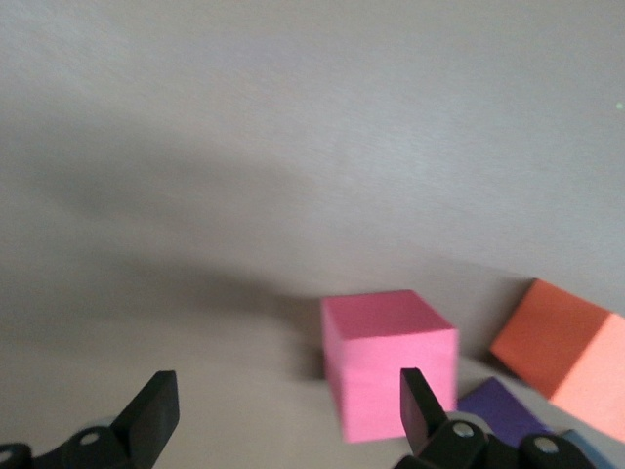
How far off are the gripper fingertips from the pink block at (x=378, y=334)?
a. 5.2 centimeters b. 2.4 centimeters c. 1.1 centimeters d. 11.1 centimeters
a
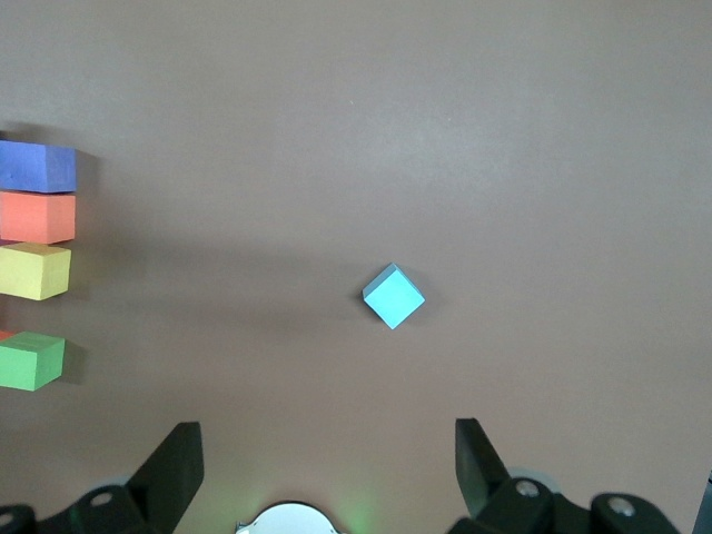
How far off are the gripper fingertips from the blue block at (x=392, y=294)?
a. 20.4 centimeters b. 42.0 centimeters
b
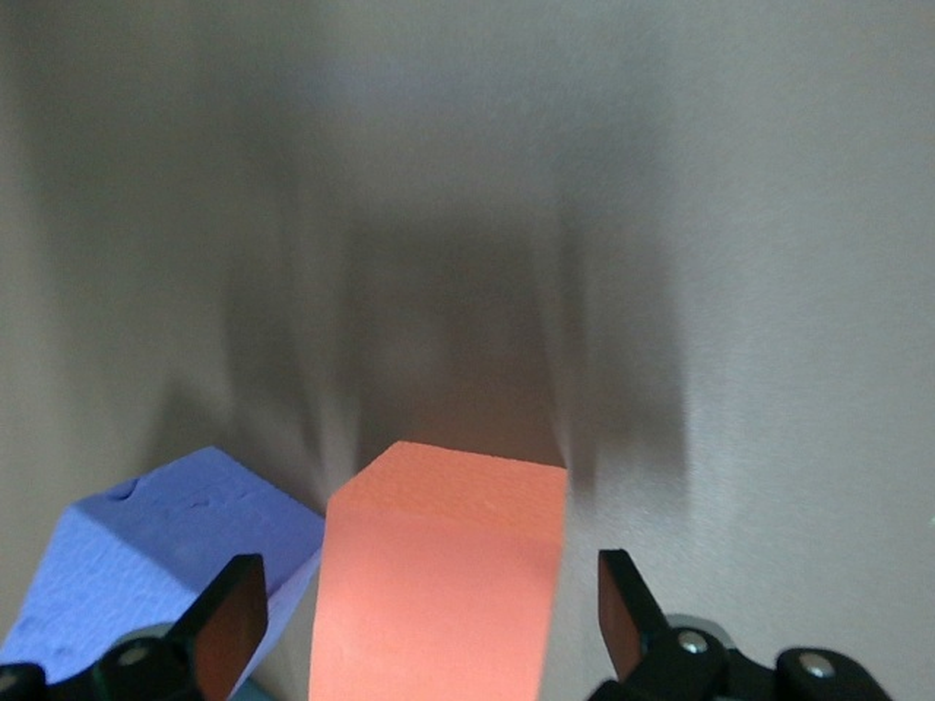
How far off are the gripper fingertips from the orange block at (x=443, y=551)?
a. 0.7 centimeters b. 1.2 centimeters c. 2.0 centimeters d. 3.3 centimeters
d
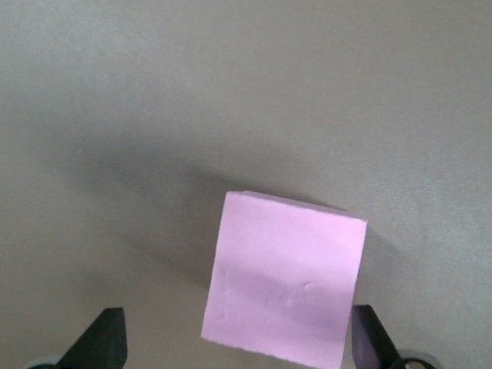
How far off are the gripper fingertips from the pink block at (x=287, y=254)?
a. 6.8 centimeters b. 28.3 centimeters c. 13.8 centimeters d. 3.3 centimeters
d
